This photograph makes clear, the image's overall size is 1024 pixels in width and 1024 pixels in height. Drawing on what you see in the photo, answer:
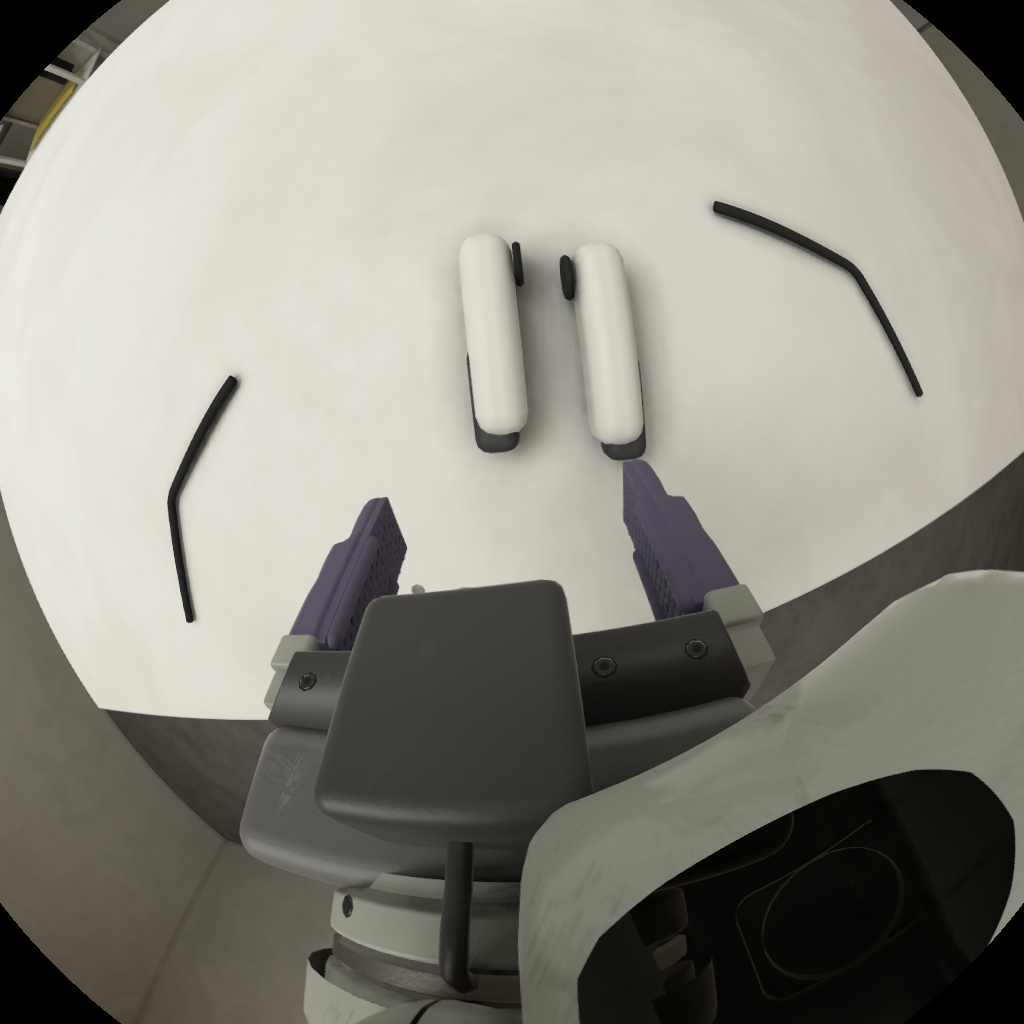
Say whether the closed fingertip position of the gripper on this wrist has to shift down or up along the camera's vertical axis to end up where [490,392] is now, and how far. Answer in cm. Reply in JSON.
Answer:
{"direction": "up", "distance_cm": 8.2}

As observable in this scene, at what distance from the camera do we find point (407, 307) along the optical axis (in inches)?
11.48

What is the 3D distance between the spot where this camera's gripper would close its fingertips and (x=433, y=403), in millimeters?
193

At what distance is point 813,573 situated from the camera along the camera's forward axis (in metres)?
0.351

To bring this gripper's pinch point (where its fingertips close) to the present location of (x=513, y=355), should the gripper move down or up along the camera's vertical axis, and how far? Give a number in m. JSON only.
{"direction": "up", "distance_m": 0.108}

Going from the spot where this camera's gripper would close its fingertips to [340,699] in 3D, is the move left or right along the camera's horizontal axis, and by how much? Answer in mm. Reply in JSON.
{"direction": "left", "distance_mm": 20}

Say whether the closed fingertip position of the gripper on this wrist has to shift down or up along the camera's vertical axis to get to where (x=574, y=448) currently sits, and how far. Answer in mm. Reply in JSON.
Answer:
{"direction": "up", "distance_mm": 52}

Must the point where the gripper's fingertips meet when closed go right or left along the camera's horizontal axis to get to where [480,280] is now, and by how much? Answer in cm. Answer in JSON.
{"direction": "left", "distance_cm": 2.0}

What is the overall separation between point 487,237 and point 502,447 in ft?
0.522

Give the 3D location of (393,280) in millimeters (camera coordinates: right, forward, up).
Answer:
(-102, 284, 200)

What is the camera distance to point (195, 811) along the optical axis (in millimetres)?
2196

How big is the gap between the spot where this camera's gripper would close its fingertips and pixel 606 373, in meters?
0.153

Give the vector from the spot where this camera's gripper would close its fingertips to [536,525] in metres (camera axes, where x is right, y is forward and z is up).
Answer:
(0.024, 0.186, -0.014)

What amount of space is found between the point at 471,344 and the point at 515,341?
0.031 meters

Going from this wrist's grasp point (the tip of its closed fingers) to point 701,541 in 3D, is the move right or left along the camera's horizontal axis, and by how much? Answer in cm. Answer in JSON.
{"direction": "right", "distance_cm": 5.5}

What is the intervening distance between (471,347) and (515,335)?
32 mm

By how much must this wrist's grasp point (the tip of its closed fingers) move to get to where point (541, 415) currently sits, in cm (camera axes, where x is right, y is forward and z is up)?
(2.6, 15.8, 7.8)

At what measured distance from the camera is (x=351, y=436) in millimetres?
326

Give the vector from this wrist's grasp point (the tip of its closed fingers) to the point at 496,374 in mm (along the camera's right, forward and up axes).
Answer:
(-9, 100, 94)

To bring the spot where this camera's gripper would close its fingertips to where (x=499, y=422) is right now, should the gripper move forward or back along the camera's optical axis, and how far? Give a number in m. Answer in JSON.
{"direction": "forward", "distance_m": 0.111}
